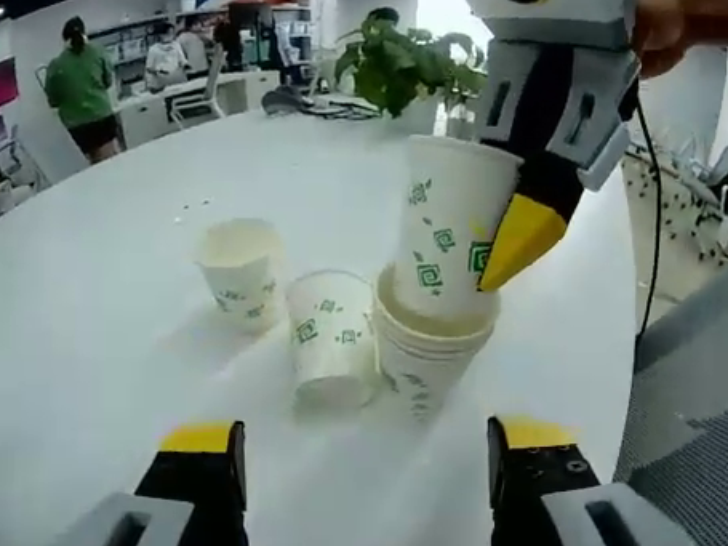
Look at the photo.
How far into the scene is the white table located at [80, 346], counting from the camera? Answer: 25.1 cm
Tell me the distance from the camera to the cup located at [450, 226]. Answer: 14.4 cm
Depth estimate for the paper cups located at [330, 338], please. Answer: 21.5 cm
Order pixel [349, 20] and pixel [644, 330] by distance to the camera: which is closest? Answer: pixel [644, 330]
How far off is pixel [424, 48] from whoever took this picture? Answer: 63.5 cm
Judging from the image, how far is pixel [552, 458] from the white table located at [80, 346]? Answer: 38.7 cm
I wonder if pixel [642, 236] is further away from the camera than pixel [432, 218]. Answer: yes
